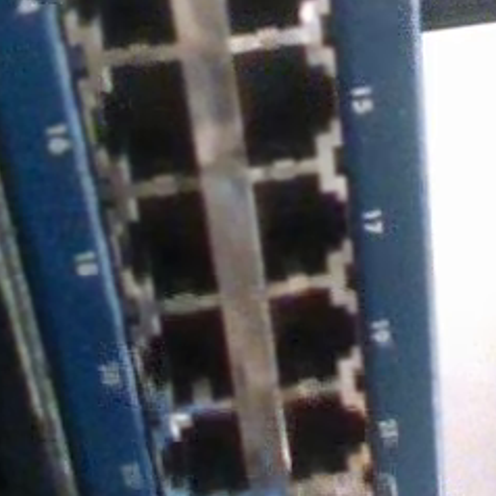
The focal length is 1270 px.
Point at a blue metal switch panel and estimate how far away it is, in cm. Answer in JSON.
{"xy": [374, 188], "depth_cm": 13.8}
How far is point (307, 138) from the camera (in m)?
0.134
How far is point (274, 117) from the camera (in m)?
0.132
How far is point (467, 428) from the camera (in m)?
4.200
